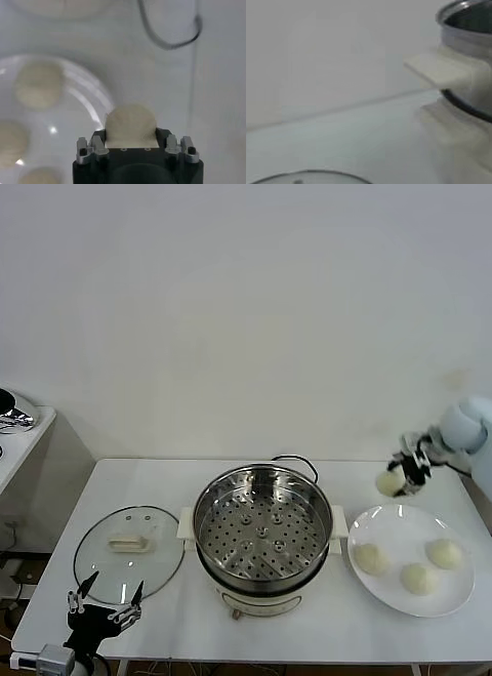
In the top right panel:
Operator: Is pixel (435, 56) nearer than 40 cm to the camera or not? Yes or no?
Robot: yes
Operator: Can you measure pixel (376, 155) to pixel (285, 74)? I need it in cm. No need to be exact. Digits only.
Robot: 25
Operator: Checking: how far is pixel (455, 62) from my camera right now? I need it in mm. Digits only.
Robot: 314
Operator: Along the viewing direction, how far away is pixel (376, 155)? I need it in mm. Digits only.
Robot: 554
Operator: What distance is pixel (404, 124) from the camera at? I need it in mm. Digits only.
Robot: 632
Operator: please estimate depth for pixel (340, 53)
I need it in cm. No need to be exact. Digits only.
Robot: 69
